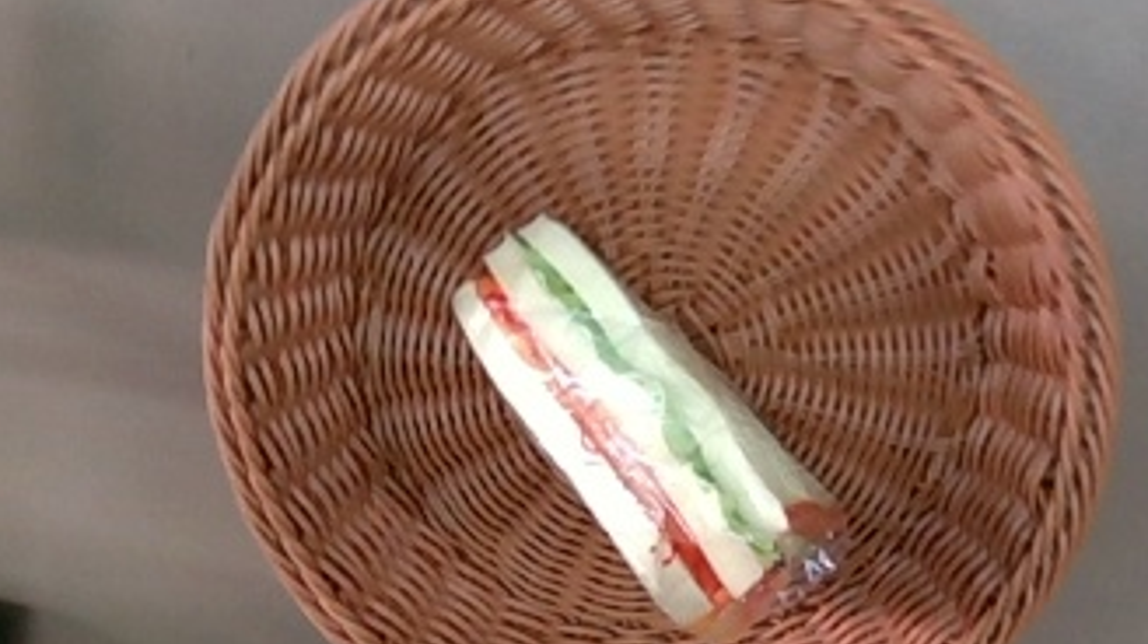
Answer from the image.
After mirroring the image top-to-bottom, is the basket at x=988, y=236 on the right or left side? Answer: right
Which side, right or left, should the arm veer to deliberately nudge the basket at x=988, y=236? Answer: right
